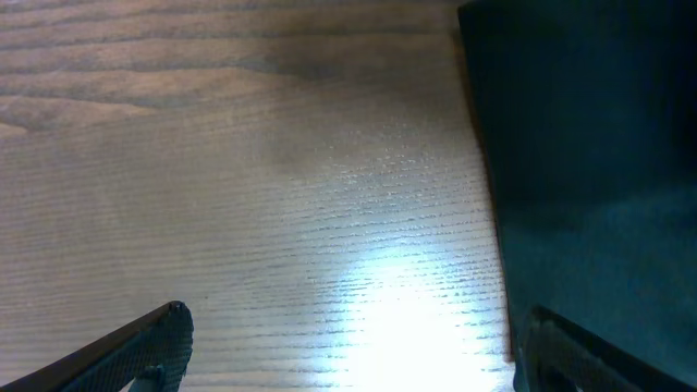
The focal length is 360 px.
**Please report the distance between the fingertips and the black fabric near (582,65).**
~17.1cm

